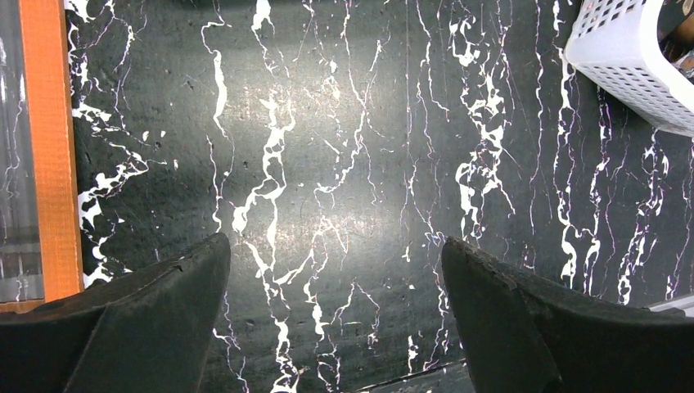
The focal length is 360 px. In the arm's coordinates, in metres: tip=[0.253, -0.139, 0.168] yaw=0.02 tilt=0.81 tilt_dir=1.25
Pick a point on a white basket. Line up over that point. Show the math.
White basket: at (613, 51)
Spot straight below the gripper: (274, 199)
Gap right in the image ~ 0.283 m
Gap up in the image ~ 0.127 m
Image right, in the arm's axes = (cos(yaw), sin(yaw)) = (cos(0.02), sin(0.02)) = (1.000, 0.020)
Image up, in the arm's axes = (-sin(yaw), cos(yaw)) = (-0.020, 1.000)
Move = gap right * image right + gap up * image up = 0.283 * (1.000, 0.020) + 0.127 * (-0.020, 1.000) = (0.280, 0.133) m
New position = tip + move = (0.253, -0.139) + (0.280, 0.133) = (0.533, -0.006) m
Distance to move = sqrt(0.280**2 + 0.133**2) = 0.310 m
Lined up to begin with (within 0.02 m)? 0.310 >= 0.02, so no
